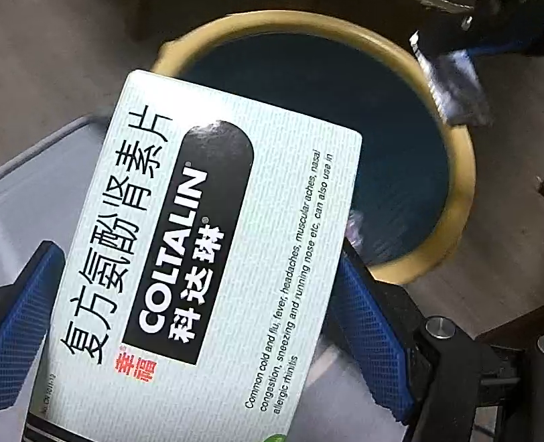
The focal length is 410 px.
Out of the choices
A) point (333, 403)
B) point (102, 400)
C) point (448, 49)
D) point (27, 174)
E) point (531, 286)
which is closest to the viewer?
point (102, 400)

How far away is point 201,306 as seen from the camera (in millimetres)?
92

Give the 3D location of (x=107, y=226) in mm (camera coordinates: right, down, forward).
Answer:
(-38, 2, 91)

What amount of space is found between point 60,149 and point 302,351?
0.855 feet

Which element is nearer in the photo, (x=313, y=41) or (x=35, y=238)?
(x=35, y=238)

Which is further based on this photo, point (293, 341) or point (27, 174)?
point (27, 174)

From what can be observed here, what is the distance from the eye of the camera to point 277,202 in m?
0.10

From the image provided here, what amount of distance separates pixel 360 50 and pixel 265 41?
0.298 ft

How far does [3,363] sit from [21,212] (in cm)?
22.6

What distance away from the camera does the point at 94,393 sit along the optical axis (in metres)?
0.08

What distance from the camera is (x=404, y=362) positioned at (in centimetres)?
7.4

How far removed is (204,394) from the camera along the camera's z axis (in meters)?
0.09

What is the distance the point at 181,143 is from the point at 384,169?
359 mm

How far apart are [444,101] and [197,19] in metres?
0.67

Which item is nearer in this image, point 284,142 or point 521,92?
point 284,142

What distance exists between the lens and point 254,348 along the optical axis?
92 mm

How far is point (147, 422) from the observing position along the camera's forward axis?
0.278ft

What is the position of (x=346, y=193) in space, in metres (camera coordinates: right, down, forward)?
(0.019, -0.007, 0.104)

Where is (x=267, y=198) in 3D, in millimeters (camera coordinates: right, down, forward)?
(-1, -5, 99)

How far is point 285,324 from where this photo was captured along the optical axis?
0.09 meters

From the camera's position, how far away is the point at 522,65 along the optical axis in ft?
2.82

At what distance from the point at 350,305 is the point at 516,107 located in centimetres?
88.5

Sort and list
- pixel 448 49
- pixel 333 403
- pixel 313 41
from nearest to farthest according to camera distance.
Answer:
1. pixel 448 49
2. pixel 333 403
3. pixel 313 41
